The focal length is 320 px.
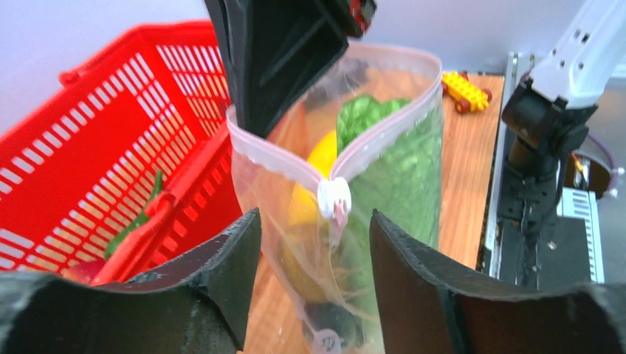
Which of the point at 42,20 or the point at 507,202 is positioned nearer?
the point at 507,202

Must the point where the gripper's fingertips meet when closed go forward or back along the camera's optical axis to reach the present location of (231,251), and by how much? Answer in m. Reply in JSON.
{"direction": "back", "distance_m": 0.053}

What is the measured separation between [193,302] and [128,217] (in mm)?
564

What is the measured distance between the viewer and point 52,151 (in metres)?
0.432

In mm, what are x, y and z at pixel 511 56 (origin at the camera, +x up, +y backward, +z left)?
(261, -664, -406)

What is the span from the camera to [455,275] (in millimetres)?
79

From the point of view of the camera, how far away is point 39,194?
42.5 cm

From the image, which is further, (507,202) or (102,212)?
(102,212)

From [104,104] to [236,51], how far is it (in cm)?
44.2

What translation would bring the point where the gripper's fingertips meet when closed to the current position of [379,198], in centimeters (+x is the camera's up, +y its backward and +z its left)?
(0.8, -1.4, -3.2)

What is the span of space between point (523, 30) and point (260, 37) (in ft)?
2.236

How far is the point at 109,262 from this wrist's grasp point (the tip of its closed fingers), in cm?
17.3

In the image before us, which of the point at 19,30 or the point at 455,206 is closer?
the point at 455,206

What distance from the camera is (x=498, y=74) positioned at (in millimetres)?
675

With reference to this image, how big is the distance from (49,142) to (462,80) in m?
0.674

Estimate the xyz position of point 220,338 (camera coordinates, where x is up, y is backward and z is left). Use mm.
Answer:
(-43, -86, 27)

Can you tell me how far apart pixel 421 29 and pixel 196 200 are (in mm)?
617

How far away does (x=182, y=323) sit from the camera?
61 millimetres

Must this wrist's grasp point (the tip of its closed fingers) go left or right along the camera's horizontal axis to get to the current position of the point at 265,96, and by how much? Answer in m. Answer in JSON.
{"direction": "left", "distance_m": 0.027}

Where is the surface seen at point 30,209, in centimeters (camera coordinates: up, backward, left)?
(-3.8, -41.8, 38.2)

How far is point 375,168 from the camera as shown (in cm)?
15.5

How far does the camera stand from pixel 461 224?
0.454 metres

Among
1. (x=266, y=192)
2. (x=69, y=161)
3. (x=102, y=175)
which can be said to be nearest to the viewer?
(x=266, y=192)

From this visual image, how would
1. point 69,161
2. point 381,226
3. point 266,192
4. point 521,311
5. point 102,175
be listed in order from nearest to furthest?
point 521,311 < point 381,226 < point 266,192 < point 69,161 < point 102,175

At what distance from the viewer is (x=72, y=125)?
0.451m

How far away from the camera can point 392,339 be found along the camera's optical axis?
4.16 inches
